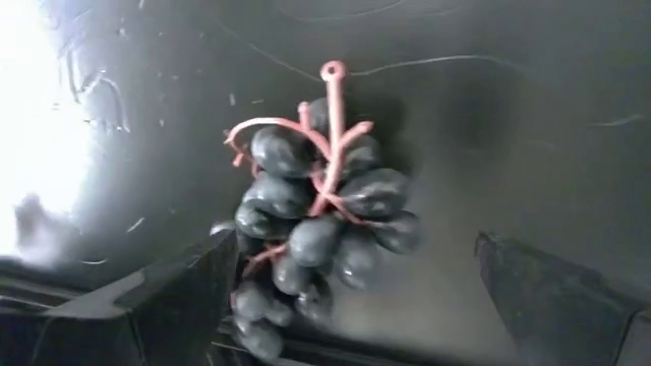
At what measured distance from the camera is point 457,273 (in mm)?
164

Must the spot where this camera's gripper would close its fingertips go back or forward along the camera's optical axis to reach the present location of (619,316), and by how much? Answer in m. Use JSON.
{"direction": "back", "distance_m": 0.049}

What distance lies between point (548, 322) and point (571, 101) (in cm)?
9.3

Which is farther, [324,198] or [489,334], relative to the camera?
[489,334]

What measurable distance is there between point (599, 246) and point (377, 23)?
140mm

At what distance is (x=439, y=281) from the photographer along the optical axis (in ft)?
0.551

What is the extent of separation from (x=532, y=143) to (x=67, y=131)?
0.215 m

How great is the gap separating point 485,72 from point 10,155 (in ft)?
0.765

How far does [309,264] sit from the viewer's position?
12.1 centimetres

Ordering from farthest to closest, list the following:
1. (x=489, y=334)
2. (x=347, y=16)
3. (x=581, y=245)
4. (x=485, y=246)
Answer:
(x=489, y=334), (x=581, y=245), (x=347, y=16), (x=485, y=246)

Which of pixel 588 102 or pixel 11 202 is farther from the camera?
pixel 11 202

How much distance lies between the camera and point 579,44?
119 mm

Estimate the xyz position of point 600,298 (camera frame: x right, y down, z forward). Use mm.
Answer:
(53, 22, 64)

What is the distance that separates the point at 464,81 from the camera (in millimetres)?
129

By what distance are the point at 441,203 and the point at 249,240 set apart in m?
0.087

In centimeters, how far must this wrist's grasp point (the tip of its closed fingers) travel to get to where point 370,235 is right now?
1.2

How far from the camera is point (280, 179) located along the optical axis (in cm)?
12.0

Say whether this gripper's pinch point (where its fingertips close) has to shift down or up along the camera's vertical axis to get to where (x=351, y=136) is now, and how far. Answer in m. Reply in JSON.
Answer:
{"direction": "up", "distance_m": 0.036}

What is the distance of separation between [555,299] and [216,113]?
140 mm

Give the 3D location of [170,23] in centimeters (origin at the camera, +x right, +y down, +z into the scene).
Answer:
(-6.6, -6.7, 13.6)

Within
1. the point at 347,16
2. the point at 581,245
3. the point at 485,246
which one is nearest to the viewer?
the point at 485,246

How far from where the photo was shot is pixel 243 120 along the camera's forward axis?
0.486 ft

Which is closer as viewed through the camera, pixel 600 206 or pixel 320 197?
pixel 320 197

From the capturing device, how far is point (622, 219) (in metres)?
0.143

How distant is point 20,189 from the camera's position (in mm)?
179

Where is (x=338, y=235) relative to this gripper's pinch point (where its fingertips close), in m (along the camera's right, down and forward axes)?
(-0.007, -0.001, 0.009)

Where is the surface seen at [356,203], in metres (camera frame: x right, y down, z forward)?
(0.010, 0.006, 0.116)
